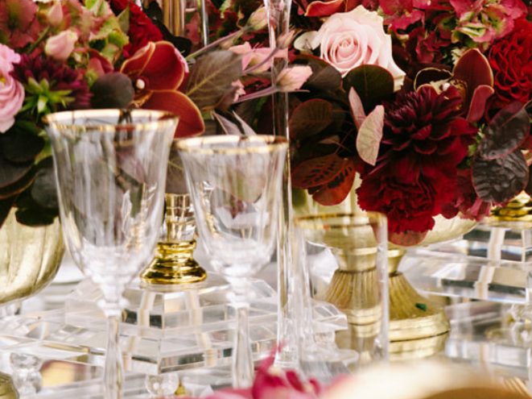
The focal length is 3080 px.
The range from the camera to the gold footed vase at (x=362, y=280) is 8.0 feet.
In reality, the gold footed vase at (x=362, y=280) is 0.4 feet wide.
